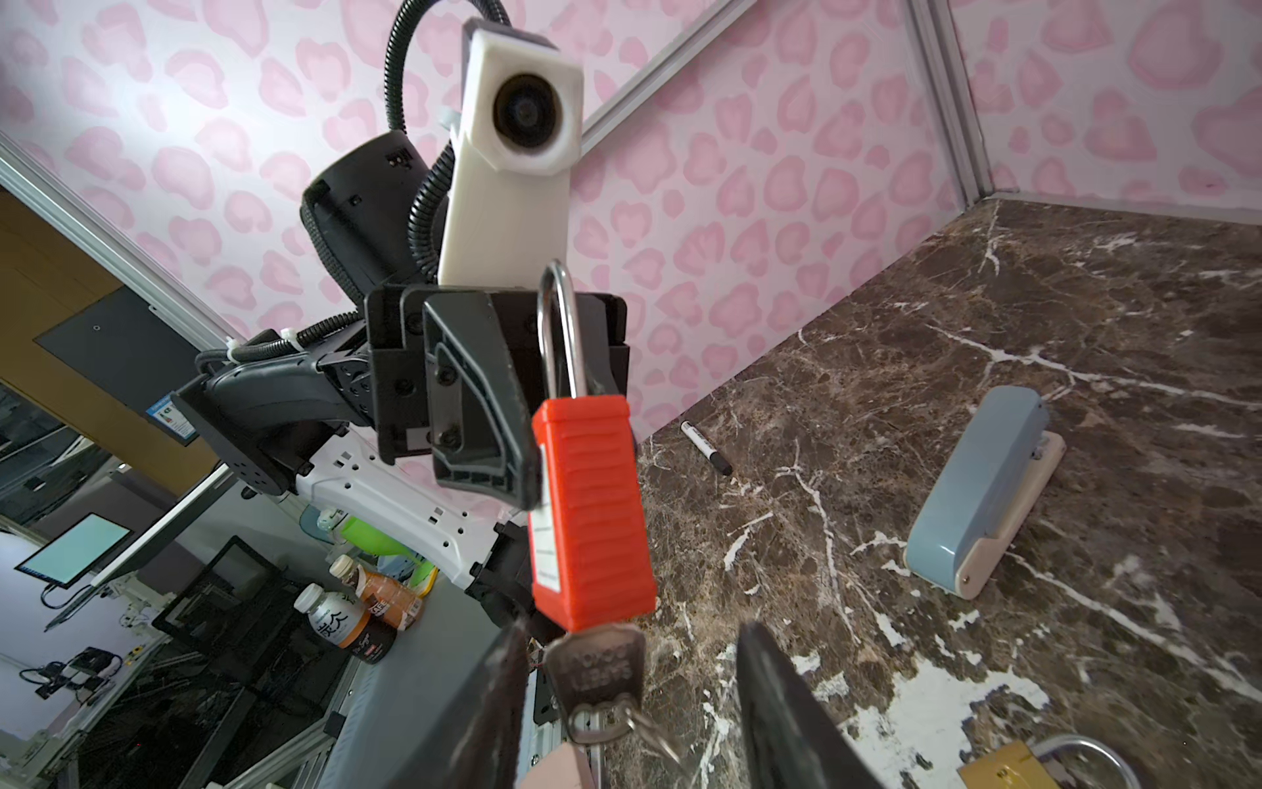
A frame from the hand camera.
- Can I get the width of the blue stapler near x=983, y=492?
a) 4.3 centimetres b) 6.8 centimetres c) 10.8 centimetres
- b) 6.8 centimetres
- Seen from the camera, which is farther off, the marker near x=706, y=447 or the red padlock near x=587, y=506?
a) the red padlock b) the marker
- b) the marker
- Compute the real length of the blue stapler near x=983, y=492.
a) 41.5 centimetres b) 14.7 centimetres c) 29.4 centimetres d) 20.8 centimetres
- b) 14.7 centimetres
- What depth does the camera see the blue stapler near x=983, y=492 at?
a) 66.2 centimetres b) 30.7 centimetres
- b) 30.7 centimetres
